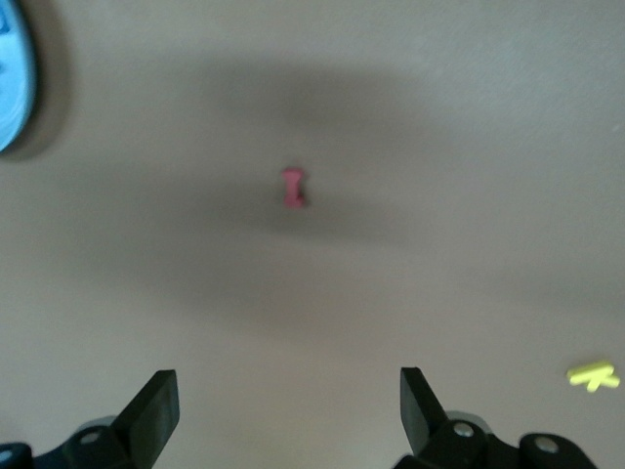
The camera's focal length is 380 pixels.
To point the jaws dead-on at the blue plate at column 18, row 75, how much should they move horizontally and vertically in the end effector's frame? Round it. 24 cm to the left and 18 cm up
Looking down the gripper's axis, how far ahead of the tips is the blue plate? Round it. 18 cm
